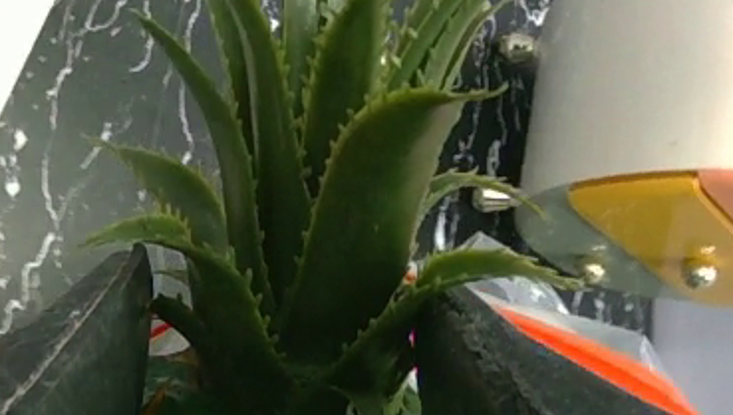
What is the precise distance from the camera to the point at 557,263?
2.195 ft

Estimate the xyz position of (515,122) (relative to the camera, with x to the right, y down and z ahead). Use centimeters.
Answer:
(11.6, -6.8, 68.7)

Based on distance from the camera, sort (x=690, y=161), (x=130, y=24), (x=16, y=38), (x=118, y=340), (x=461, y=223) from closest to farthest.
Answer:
(x=118, y=340) → (x=16, y=38) → (x=130, y=24) → (x=690, y=161) → (x=461, y=223)

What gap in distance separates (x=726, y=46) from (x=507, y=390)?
49.0 cm

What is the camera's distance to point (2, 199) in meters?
0.368

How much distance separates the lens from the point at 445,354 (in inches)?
4.37

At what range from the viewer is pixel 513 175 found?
26.78 inches

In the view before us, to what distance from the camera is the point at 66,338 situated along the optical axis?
0.335 feet

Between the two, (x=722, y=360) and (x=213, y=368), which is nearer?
(x=213, y=368)

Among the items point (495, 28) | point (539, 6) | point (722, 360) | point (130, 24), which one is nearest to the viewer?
point (130, 24)

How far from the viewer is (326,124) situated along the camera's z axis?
0.122m

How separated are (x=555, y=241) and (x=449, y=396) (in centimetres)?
53.5

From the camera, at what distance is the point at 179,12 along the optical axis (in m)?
0.448

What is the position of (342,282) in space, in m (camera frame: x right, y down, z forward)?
(-0.004, 0.011, 0.125)

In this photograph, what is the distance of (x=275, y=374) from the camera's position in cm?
12.8

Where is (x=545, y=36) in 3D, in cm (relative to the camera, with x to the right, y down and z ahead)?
(13.1, -12.7, 64.7)

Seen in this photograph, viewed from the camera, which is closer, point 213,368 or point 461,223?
point 213,368

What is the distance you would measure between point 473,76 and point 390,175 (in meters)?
0.549

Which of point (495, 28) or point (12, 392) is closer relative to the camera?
point (12, 392)

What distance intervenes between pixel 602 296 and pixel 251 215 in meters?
0.696

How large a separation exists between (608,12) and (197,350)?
509 mm

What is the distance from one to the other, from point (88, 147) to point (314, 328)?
0.306 metres

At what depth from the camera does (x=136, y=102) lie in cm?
42.4
